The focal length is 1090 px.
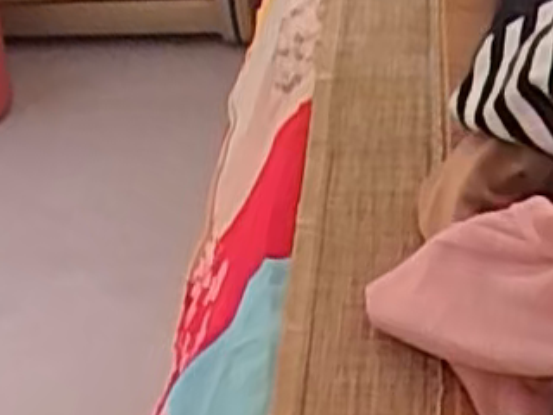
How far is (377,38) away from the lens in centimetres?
59.0

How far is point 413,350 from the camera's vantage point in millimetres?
397

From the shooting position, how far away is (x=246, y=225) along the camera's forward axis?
60.1cm

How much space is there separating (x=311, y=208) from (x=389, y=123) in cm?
7.1

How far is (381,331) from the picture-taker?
406 millimetres

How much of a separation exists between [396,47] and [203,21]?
0.983m

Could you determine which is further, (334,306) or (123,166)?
(123,166)

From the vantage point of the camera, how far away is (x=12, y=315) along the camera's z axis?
1.526 meters

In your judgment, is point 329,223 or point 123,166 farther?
point 123,166

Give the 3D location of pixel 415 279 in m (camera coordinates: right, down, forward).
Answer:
(0.052, 0.027, 0.406)

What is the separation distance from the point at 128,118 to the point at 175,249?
21.3 centimetres

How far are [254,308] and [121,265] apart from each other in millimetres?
1088

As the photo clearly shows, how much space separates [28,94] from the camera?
1.610 meters

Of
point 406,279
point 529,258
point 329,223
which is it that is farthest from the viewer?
point 329,223

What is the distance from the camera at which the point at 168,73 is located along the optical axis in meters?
1.619

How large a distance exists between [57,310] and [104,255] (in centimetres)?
10.3

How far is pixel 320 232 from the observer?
18.31 inches

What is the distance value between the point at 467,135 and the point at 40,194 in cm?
120.6

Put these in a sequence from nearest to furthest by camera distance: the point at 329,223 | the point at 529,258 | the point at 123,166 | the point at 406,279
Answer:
the point at 529,258, the point at 406,279, the point at 329,223, the point at 123,166

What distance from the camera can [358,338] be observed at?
0.411m

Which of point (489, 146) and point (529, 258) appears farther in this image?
point (489, 146)

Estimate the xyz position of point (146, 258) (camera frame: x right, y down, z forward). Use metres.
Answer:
(-0.187, 0.073, 1.546)

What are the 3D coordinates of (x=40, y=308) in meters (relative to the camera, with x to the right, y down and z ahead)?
(-0.333, 0.143, 1.523)
